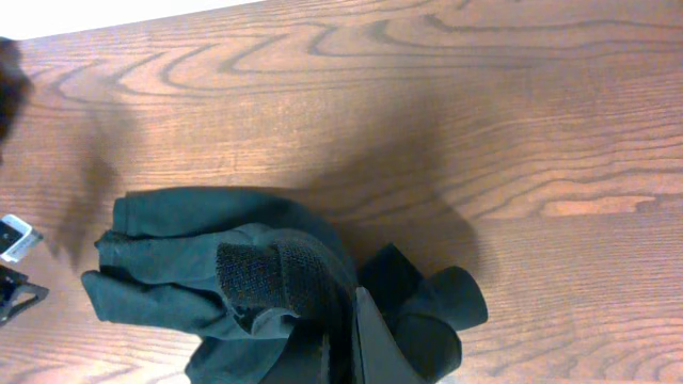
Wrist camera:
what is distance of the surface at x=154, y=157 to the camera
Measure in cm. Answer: 51.9
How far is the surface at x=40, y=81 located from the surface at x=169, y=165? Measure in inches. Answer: 12.0
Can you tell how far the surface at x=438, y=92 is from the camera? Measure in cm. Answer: 45.8
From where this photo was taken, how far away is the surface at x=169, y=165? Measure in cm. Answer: 51.2
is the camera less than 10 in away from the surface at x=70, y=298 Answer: nope
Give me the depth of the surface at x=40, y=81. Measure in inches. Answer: 23.0
